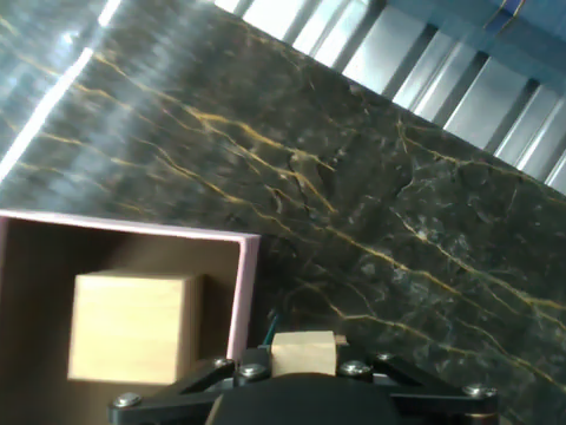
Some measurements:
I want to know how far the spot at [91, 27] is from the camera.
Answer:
0.381m.
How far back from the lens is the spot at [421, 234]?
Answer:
0.359m.
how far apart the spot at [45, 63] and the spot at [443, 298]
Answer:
0.320m.
